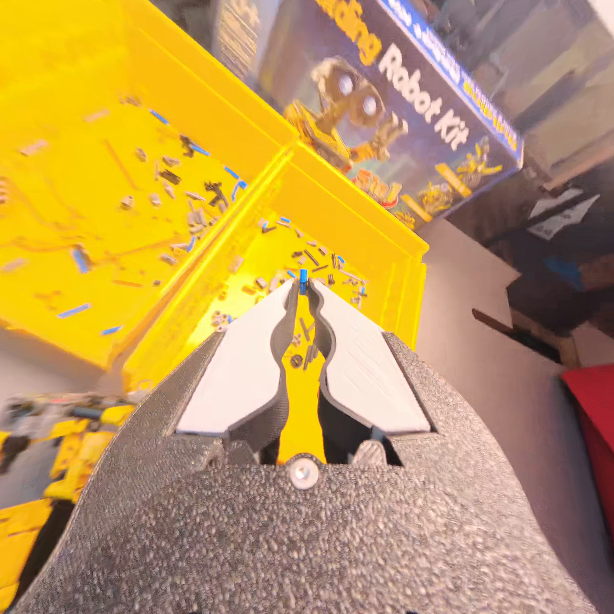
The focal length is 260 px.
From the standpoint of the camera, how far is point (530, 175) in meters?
0.269

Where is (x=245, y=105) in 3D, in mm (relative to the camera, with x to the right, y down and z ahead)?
(-68, -223, 285)

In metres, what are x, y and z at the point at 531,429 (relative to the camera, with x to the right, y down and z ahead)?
(0.340, 0.185, 0.391)

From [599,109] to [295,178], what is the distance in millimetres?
269

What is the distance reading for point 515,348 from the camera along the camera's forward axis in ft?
1.444

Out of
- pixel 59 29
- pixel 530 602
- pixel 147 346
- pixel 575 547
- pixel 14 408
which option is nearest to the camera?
pixel 530 602

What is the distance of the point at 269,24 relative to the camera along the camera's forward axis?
0.237 metres

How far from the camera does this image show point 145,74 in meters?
0.294

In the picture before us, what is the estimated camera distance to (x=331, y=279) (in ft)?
1.194

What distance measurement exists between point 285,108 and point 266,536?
35.4 cm

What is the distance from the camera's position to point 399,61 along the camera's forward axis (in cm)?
21.8

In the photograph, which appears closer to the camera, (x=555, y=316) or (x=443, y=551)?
(x=443, y=551)

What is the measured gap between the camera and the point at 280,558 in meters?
0.041

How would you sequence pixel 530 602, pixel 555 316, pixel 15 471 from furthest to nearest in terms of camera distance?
pixel 555 316 → pixel 15 471 → pixel 530 602

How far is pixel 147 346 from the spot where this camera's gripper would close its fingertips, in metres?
0.105

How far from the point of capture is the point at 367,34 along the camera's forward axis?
0.704 ft

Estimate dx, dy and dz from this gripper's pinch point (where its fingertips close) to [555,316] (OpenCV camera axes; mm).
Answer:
(514, 34, 380)

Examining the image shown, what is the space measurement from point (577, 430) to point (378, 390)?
62.2 centimetres

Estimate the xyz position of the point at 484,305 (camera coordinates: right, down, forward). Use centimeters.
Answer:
(30.0, -0.2, 43.7)

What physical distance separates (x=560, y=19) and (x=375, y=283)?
27.7cm

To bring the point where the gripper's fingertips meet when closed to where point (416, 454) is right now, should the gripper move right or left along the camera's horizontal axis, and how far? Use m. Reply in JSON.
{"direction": "right", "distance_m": 0.025}

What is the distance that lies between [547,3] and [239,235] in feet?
0.940

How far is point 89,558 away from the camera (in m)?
0.041

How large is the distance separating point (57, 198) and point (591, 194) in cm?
56.3

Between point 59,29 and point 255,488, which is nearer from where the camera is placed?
point 255,488

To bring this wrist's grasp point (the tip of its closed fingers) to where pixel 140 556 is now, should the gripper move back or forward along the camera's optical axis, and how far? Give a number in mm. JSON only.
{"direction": "back", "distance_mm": 111}

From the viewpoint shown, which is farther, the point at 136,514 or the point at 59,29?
the point at 59,29
